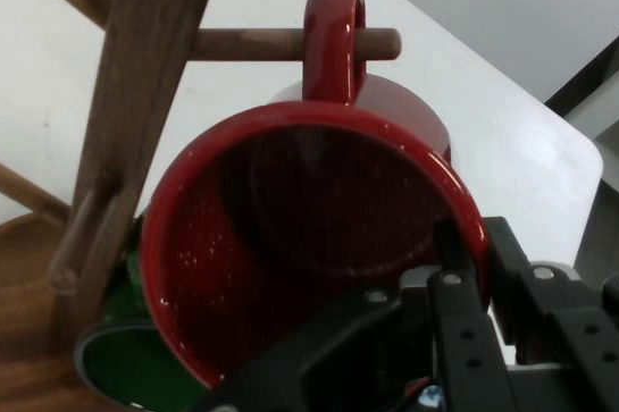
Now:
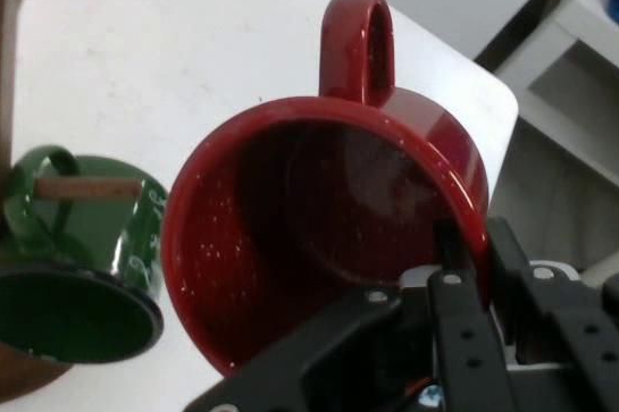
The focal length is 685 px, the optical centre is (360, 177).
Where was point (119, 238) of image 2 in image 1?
hidden
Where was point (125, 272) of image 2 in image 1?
hidden
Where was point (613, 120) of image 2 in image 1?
out of view
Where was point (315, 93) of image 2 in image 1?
hidden
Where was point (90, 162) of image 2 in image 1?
hidden
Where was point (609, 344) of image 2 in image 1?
on the gripper
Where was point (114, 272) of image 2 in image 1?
hidden
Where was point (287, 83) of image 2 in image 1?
hidden
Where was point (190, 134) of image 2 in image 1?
hidden
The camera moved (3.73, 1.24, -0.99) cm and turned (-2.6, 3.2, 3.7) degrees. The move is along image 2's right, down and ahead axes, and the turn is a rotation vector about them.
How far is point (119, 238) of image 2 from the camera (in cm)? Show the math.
Same point in image 1: hidden, so can't triangulate
Depth by eye ≈ 31.7 cm
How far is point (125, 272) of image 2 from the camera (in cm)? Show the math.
Same point in image 1: hidden, so can't triangulate
Depth by eye ≈ 30.9 cm
